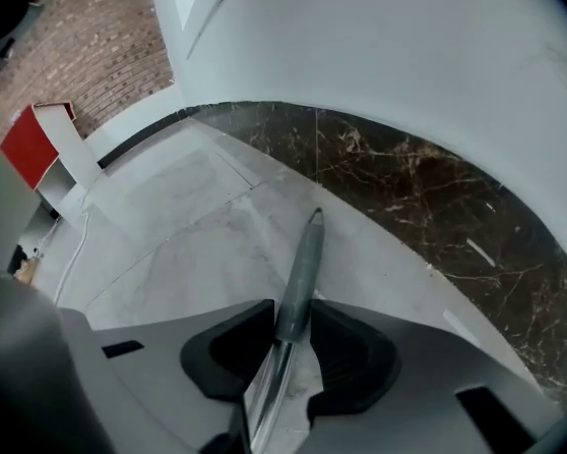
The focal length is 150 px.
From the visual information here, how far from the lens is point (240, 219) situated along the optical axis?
17.6 centimetres

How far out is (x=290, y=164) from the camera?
0.713ft

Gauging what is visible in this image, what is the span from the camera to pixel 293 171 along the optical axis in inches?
8.54

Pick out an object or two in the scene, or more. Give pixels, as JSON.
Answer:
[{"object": "red cabinet", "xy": [33, 144]}, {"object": "dark marble skirting", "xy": [428, 201]}]

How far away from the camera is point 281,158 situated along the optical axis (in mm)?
225
